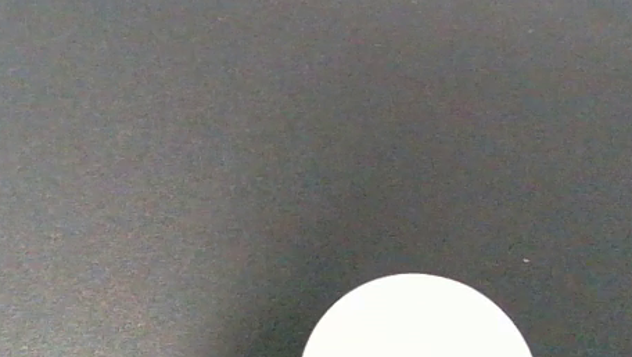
Prompt: What's the range from the camera to point (580, 50)?
1) 11 cm
2) 3 cm
3) 1 cm
4) 5 cm
Response: 1

Prompt: Point (506, 227): more than 23 cm from the lens or not?
1) No
2) Yes
Response: 1

Prompt: If I'm looking through this camera, how far away is point (380, 237)?
1) 11 cm
2) 25 cm
Response: 1

Prompt: What's the camera depth reading for point (367, 177)?
1) 12 cm
2) 32 cm
3) 19 cm
4) 7 cm
Response: 1

